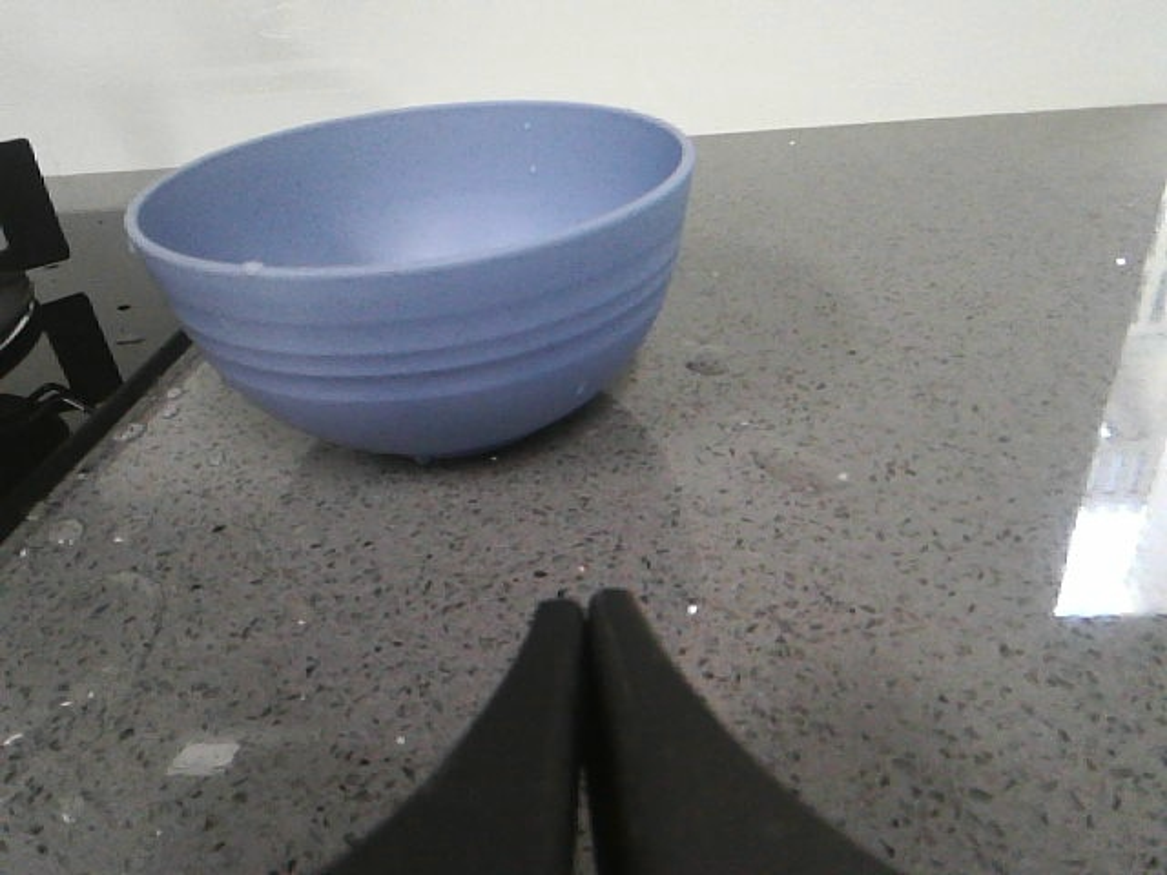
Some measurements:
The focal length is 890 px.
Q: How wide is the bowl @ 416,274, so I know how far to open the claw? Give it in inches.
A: 4.6 inches.
